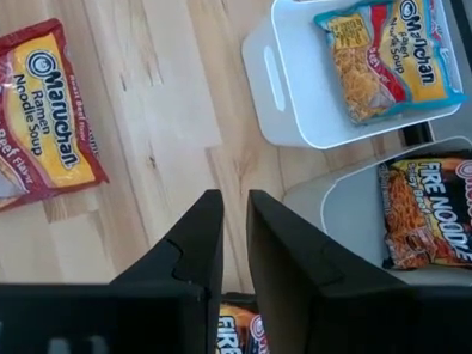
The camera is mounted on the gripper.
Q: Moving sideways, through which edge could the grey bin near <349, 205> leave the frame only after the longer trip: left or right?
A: Left
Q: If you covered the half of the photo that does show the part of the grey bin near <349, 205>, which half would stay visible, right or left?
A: Left
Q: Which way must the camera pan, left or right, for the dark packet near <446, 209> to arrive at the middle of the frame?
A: Right
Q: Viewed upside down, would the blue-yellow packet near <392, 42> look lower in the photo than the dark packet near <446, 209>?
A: Yes
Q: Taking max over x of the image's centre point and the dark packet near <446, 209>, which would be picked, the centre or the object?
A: The object
